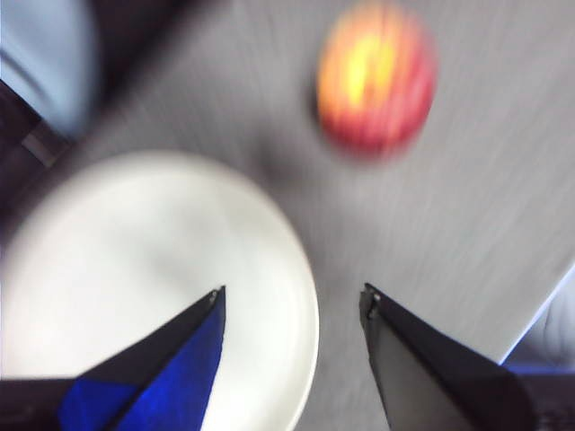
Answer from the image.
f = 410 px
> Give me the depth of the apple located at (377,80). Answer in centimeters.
25.5 cm
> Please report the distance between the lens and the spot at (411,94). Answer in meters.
0.253 m
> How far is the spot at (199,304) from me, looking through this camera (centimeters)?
11.5 cm
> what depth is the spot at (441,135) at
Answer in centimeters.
29.6 cm
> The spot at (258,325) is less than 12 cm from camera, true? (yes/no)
No
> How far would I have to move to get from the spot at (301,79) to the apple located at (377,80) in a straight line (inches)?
3.3 in
